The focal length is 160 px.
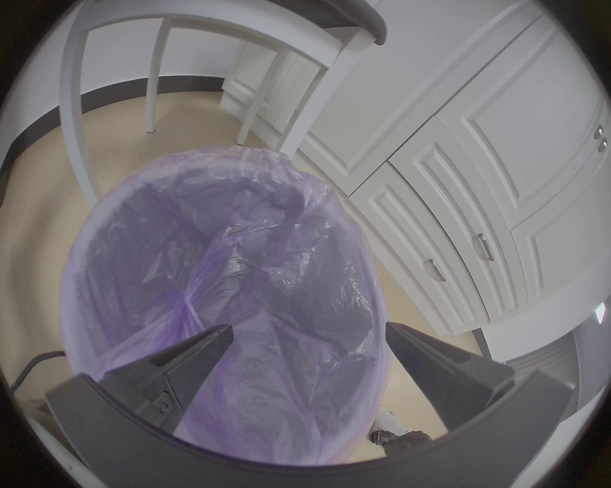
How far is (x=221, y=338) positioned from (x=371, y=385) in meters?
0.105

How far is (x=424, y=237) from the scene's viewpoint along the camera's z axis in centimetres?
46.2

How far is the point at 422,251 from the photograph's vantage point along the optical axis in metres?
0.486

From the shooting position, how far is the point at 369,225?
0.555m

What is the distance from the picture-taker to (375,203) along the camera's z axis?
1.653 ft

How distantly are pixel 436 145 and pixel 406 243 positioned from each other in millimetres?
317

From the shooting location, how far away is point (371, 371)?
0.095 metres

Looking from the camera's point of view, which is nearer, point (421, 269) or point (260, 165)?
point (260, 165)

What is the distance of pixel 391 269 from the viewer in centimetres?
59.4

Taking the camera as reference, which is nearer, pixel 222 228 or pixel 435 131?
pixel 222 228

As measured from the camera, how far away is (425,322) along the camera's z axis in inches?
23.44

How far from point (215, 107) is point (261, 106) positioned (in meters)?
0.280

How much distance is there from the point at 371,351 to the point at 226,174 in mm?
178

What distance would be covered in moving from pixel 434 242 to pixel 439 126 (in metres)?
0.343

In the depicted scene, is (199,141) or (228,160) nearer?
(228,160)

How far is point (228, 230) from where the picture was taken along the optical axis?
0.532ft

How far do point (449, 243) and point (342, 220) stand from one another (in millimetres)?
499

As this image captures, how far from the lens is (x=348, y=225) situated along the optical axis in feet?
0.489

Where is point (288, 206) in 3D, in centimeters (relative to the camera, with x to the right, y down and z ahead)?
(-1.6, -3.5, 15.1)

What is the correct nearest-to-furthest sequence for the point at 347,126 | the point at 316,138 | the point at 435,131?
the point at 435,131
the point at 347,126
the point at 316,138

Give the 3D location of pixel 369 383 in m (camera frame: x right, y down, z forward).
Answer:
(0.045, 0.097, 0.090)

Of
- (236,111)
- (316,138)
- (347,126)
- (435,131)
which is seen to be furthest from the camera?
(236,111)

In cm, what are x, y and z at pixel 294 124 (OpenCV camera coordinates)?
(-1.5, -16.8, 19.8)
